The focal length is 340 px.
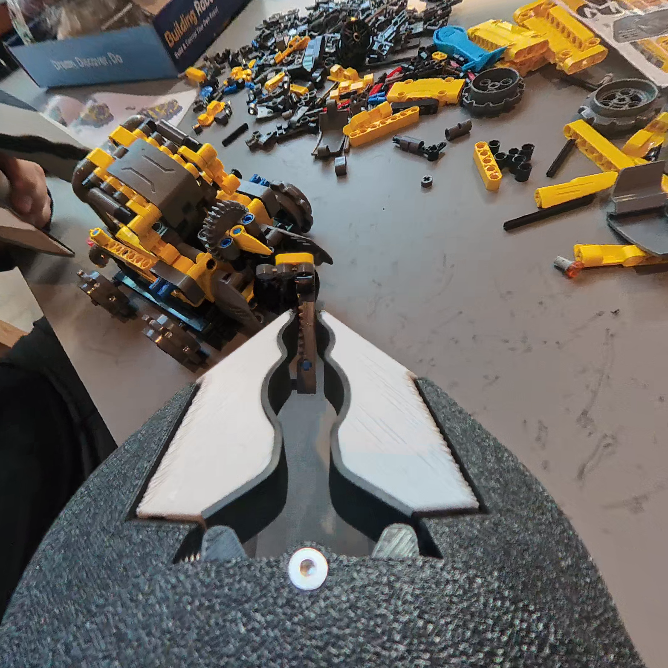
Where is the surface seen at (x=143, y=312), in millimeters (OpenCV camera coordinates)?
(-140, -15, 241)

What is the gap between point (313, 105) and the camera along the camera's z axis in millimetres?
321

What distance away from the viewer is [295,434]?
0.171 meters

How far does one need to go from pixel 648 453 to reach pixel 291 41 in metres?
0.461

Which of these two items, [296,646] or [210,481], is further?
[210,481]

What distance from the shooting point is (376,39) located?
334 mm

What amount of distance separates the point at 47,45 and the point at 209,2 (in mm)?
239

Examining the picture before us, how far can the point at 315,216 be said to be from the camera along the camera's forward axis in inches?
9.88

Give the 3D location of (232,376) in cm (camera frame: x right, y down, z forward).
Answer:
(-2.9, 1.2, 9.5)

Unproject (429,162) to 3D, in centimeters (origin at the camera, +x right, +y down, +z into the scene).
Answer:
(6.5, -12.0, 25.4)

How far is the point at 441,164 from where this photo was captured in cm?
24.9

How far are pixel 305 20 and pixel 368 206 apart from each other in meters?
0.322

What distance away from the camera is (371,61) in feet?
1.107

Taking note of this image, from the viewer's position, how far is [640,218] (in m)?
0.191

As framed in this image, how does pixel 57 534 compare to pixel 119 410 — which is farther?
pixel 119 410

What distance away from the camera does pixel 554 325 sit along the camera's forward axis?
0.173 meters

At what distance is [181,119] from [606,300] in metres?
0.425

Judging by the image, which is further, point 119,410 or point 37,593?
point 119,410

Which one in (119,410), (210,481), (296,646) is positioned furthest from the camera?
(119,410)

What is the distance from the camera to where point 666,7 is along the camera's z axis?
276 mm

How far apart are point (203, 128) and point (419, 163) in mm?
240

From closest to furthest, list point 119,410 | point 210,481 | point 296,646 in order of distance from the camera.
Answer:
point 296,646 < point 210,481 < point 119,410
